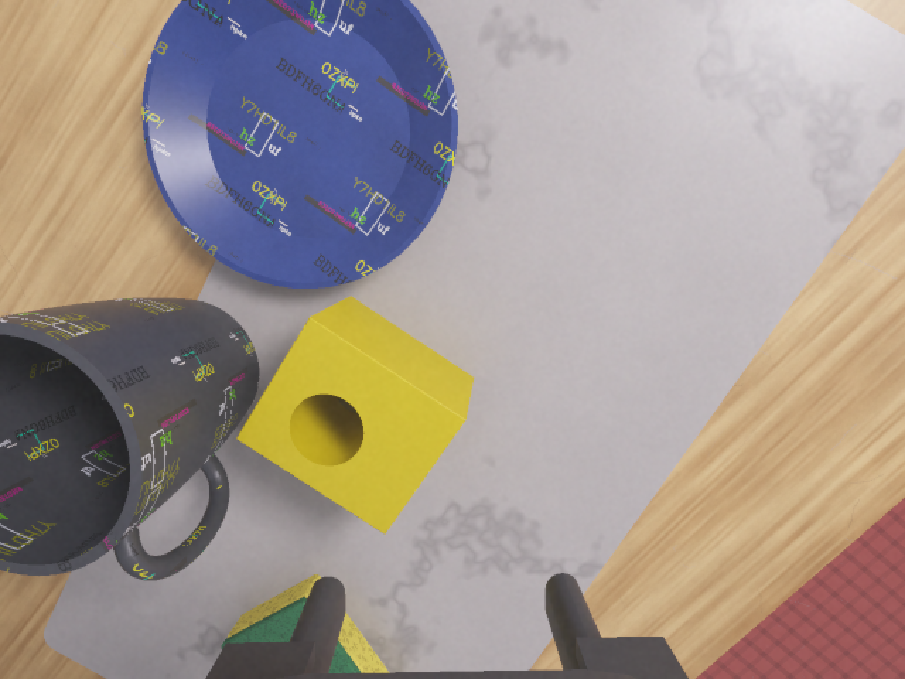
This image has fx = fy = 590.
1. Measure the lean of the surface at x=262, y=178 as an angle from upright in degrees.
90 deg
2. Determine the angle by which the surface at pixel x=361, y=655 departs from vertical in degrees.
1 deg
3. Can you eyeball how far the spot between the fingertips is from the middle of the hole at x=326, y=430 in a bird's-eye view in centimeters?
6 centimeters
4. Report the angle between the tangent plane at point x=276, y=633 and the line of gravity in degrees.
90 deg
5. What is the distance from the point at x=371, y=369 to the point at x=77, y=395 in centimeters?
16 centimeters
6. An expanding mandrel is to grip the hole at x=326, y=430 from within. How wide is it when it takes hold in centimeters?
3 centimeters
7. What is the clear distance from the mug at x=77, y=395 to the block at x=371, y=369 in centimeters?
1 centimeter
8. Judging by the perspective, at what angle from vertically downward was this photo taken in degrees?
13 deg
